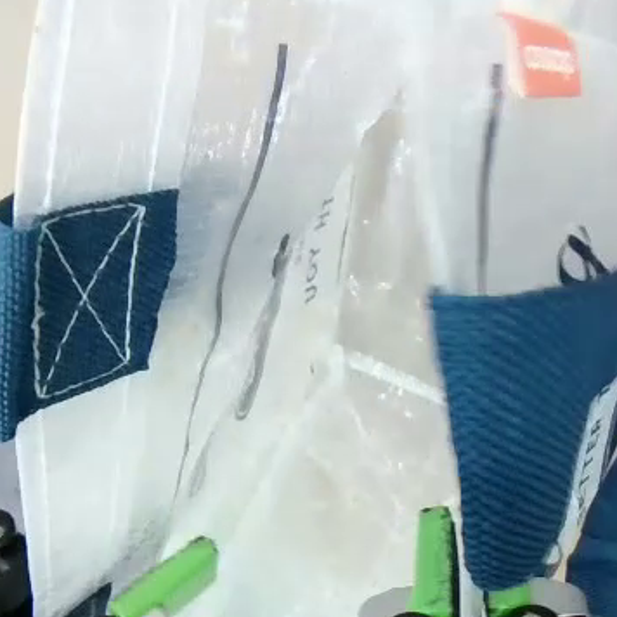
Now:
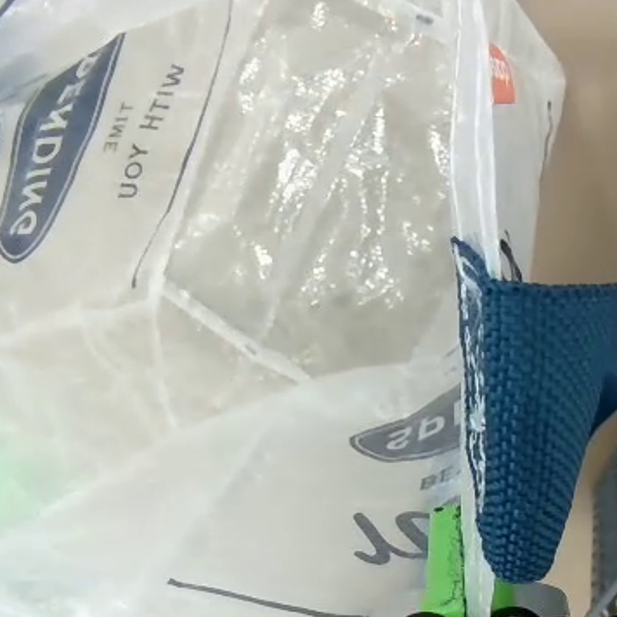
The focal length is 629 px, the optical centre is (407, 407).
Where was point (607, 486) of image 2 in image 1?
out of view
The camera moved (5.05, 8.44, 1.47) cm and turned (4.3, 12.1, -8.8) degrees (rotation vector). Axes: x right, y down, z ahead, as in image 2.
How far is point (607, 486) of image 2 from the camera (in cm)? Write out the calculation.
Same point in image 1: out of view, so can't triangulate
Depth: about 36.0 cm
